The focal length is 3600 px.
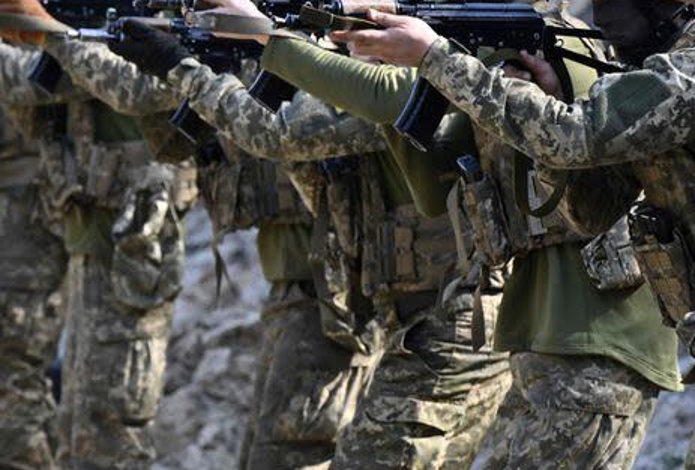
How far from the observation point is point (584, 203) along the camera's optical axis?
8776 millimetres

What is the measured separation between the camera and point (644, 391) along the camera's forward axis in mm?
9058

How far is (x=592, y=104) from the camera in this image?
26.2ft

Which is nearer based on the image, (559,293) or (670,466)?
(559,293)

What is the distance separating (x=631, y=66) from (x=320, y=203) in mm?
2355

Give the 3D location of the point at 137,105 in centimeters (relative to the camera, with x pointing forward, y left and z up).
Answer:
(1228, 72, 44)

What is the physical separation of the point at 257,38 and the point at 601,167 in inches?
73.5

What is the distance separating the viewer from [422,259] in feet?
33.5

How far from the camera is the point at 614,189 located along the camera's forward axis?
8.82 m

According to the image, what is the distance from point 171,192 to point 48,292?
1.14m

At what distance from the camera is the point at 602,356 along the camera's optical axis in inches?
352

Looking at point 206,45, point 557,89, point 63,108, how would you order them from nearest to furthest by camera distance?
point 557,89 < point 206,45 < point 63,108

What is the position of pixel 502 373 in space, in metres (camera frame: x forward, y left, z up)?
(10.27, -0.44, -0.39)

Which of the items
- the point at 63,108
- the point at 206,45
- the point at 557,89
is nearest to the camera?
the point at 557,89

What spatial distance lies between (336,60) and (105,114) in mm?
3919

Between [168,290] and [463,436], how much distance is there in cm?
295

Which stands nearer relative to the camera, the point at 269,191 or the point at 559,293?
the point at 559,293

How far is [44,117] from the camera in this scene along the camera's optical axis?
1358cm

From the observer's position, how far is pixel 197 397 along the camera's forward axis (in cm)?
1716

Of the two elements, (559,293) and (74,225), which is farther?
(74,225)

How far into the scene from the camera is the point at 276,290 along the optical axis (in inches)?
454

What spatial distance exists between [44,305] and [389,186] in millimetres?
3706

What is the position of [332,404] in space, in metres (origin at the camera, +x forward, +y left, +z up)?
(11.03, 0.05, -0.52)
